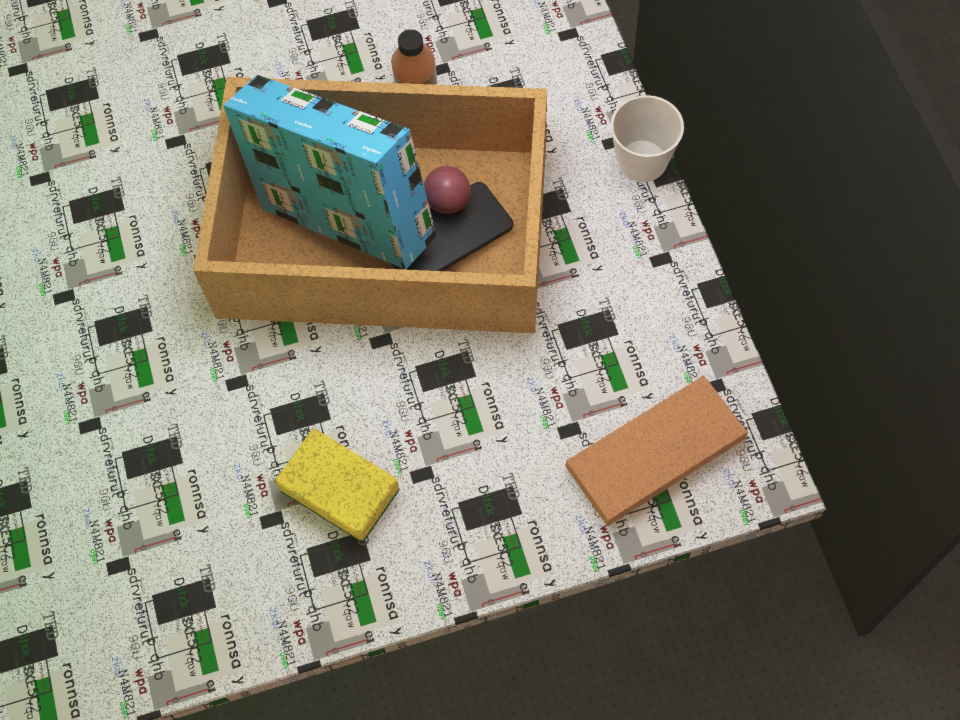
- quick check: the sponge at x=338, y=485 or the spot at x=762, y=162 closer to cam?
- the sponge at x=338, y=485
- Which is nearer to the camera, would you say: the spot at x=953, y=647 or the cup at x=646, y=136?
- the cup at x=646, y=136
- how far away is the ball at x=447, y=189 from the camera in this shot
- around 5.2 feet
- In this picture, how far from the camera is the box at x=655, y=450?
- around 5.0 feet
- Depth-wise, which is further back, the spot at x=517, y=220 or the spot at x=797, y=422?
- the spot at x=797, y=422
- Taking depth into account, what's the distance between the sponge at x=338, y=485 and the ball at x=447, y=189?
- around 1.2 feet
- What's the camera's distance to the spot at x=194, y=309?
- around 5.4 feet
- How much distance separates the camera from the spot at x=768, y=423?
- around 5.1 feet
